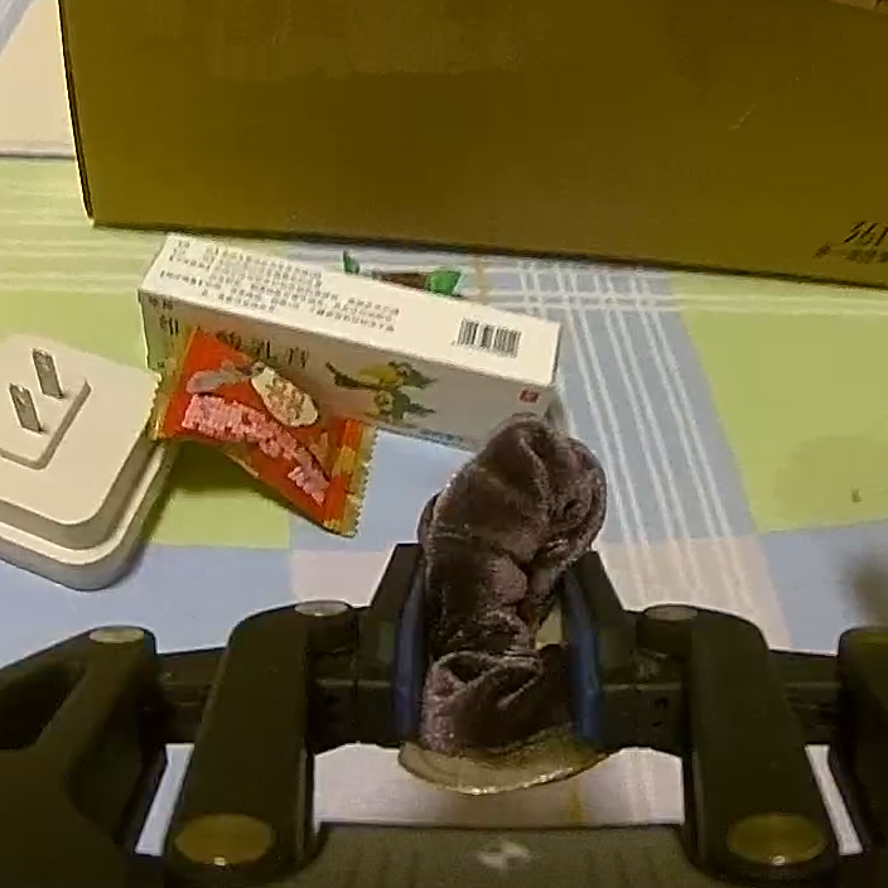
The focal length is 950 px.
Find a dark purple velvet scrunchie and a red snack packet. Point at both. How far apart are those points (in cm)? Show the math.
Dark purple velvet scrunchie: pixel (510, 550), depth ~ 13.8 cm
Red snack packet: pixel (257, 430), depth ~ 25.5 cm
Gap in the image plane ~ 6.9 cm
Depth gap = 25.5 - 13.8 = 11.7 cm
Straight-line distance = sqrt(gap in the image plane**2 + depth gap**2) = sqrt(6.9**2 + 11.7**2) = 13.6 cm
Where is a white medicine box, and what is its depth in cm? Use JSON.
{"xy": [352, 342], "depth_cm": 27.0}
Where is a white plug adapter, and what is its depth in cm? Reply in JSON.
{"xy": [43, 481], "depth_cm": 22.8}
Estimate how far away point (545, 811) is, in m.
0.221
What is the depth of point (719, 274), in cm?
37.9
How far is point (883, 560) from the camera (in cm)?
29.8
